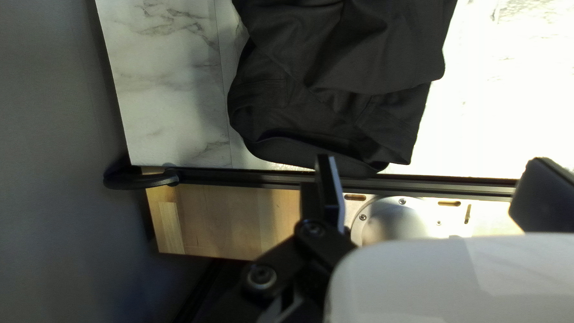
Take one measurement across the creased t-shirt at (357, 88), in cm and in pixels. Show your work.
True size ≈ 21.4 cm
Edges: (230, 88), (428, 88)
Apparent size = 428 - 230 = 198 px
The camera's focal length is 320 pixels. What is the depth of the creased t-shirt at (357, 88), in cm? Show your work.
Distance from the camera = focal length × true size / apparent size = 320 × 21.4 / 198 = 34.6 cm
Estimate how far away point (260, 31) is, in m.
0.34
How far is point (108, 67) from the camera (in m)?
0.44
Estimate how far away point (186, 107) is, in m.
0.43
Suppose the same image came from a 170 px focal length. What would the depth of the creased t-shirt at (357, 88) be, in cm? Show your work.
Distance from the camera = focal length × true size / apparent size = 170 × 21.4 / 198 = 18.4 cm
